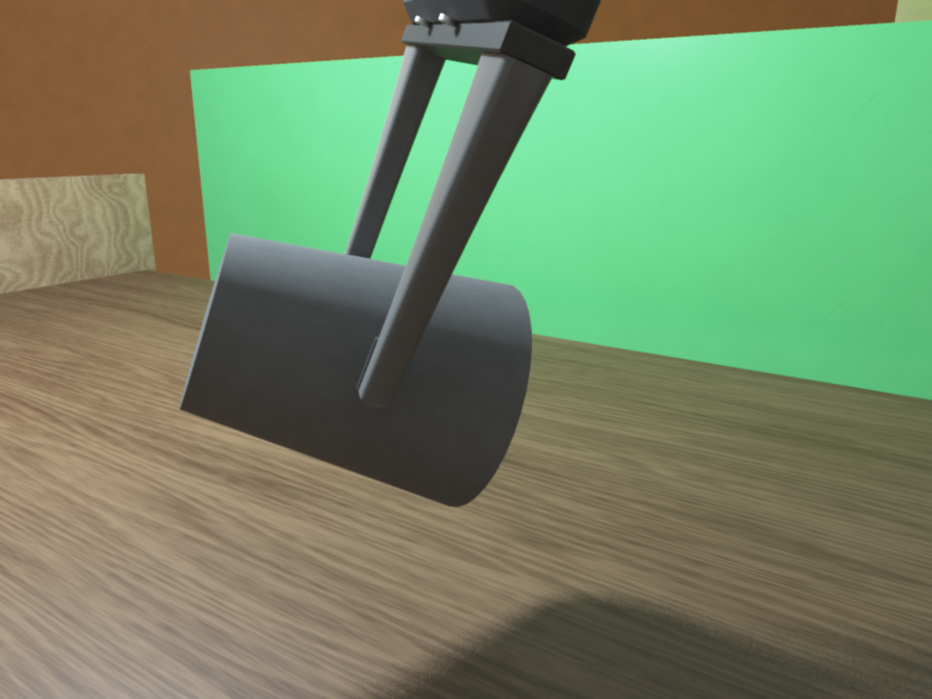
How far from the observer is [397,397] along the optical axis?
0.641 feet

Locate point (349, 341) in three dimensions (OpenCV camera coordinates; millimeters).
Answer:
(-31, -2, 192)

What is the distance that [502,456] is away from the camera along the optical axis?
205 millimetres

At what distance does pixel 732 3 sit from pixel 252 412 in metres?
2.78

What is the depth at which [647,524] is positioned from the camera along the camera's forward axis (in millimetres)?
324

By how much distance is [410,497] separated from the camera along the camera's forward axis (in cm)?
34.8

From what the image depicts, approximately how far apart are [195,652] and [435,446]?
0.390ft

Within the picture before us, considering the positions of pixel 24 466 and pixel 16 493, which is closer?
pixel 16 493

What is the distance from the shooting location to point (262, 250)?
197mm

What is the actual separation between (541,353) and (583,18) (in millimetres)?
439

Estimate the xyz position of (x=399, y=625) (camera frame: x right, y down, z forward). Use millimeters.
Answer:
(-24, 98, 257)

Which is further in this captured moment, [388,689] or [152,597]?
[152,597]

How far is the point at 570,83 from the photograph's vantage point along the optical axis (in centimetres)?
67.7

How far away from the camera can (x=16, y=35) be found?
82.21 inches

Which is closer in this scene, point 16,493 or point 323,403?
point 323,403

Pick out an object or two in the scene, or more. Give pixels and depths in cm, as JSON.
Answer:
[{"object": "cup", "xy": [317, 348], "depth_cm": 19.0}]

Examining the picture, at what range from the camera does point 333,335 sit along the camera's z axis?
19.1 cm

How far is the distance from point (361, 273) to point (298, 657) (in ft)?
0.43
